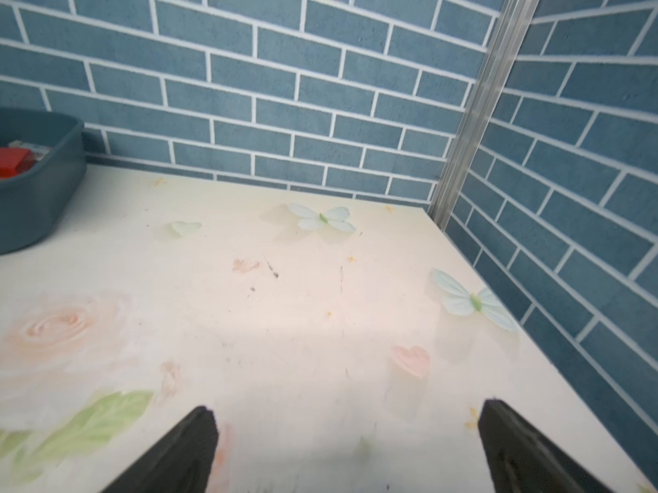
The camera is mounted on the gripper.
1. Along the line the hand is pointing, how far ahead of the fingertips does the heart charm at 413,360 lie? A rough figure will do.
12 cm
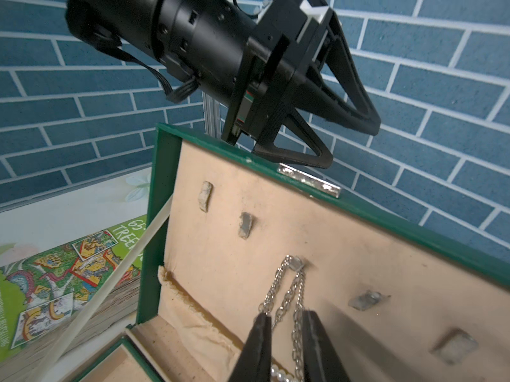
2. Along the line the hand is pointing, how far ahead of the fingertips does the book at 28,296 lie? A rough figure will do.
9 cm
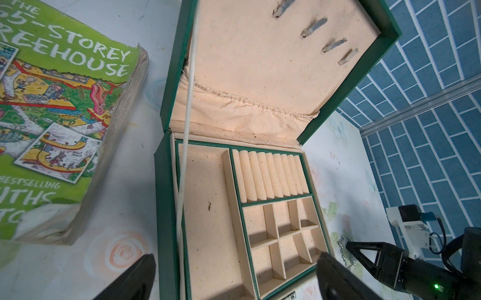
3. Along the line the hand is pointing, how far ahead of the fingertips does the lid at 283,58 lie? A rough figure will do.
14 cm
